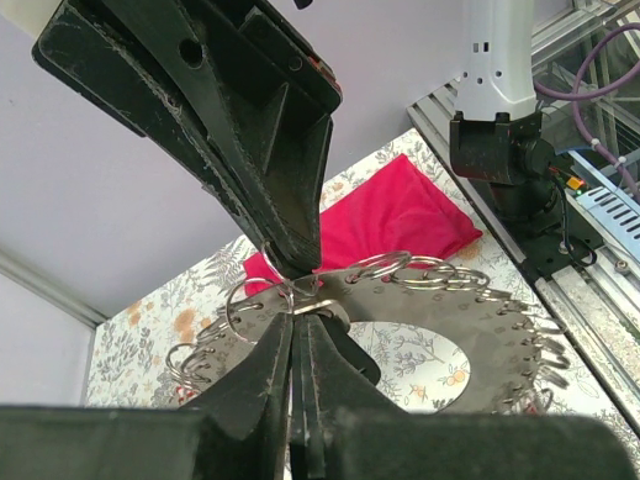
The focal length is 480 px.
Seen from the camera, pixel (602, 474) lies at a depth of 0.031m.
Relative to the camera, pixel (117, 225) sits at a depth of 0.847m.
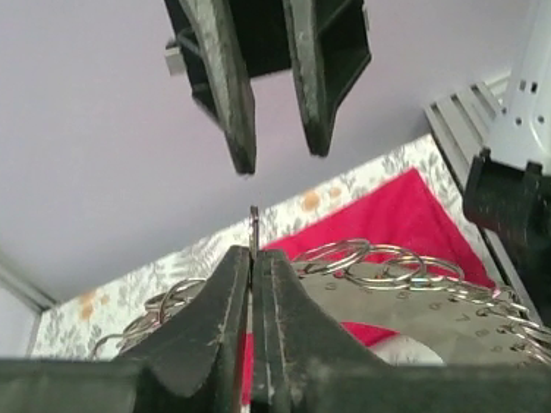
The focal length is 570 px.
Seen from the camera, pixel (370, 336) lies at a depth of 0.613m.
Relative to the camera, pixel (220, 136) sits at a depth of 0.833m.
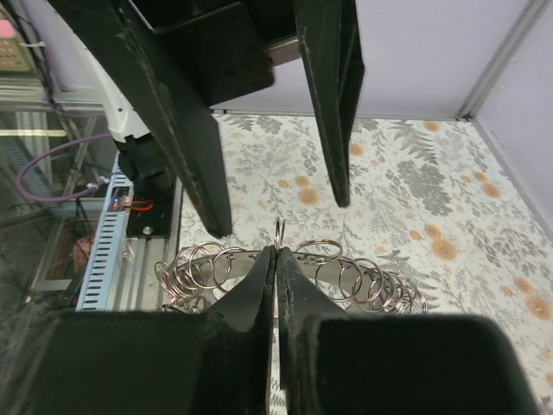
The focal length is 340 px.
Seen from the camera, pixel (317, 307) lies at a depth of 0.083m.
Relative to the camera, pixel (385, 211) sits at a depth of 0.648m.
